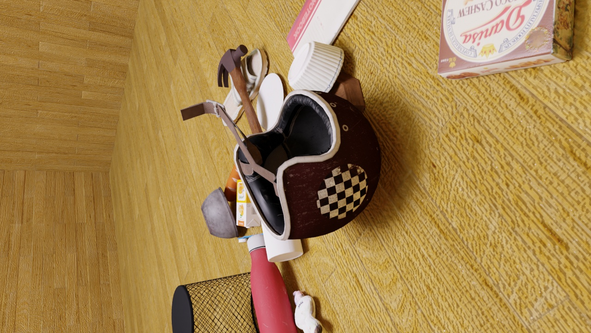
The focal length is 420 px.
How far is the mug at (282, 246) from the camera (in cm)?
90.1
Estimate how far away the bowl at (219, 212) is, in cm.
113.7
